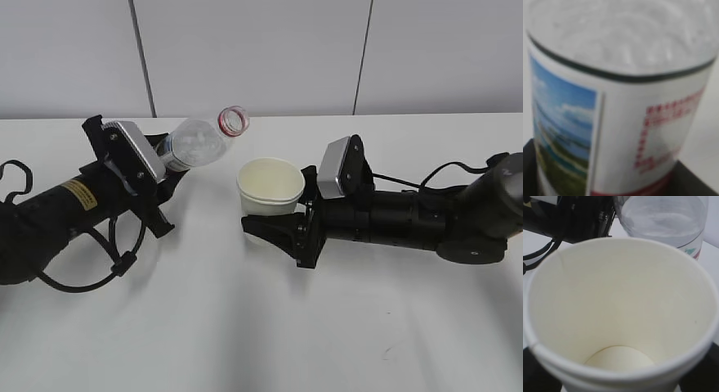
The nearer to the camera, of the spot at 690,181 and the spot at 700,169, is the spot at 690,181.
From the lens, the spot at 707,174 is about 192mm away.
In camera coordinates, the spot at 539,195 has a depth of 103mm.
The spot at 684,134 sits 220mm from the camera.
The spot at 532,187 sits 97mm from the camera.
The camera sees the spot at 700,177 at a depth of 194mm.
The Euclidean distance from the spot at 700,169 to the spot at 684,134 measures 31mm.
